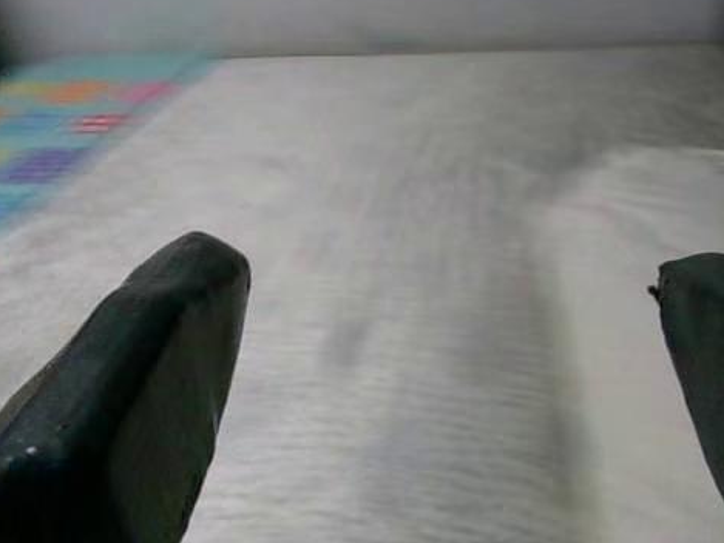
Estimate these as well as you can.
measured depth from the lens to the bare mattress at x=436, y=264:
79.8 cm
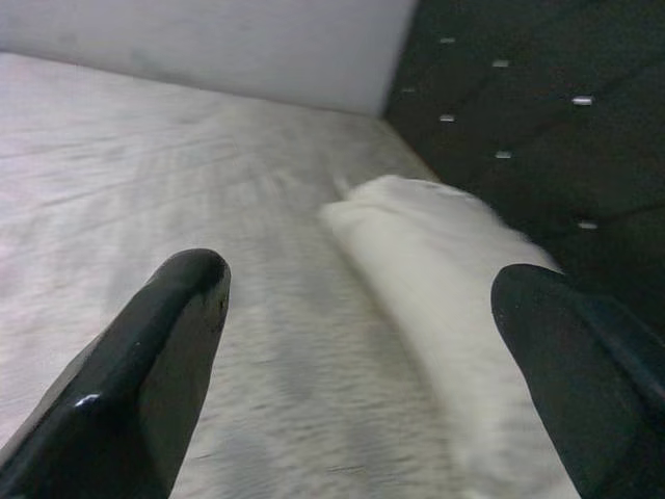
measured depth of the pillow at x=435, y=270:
57.7 cm
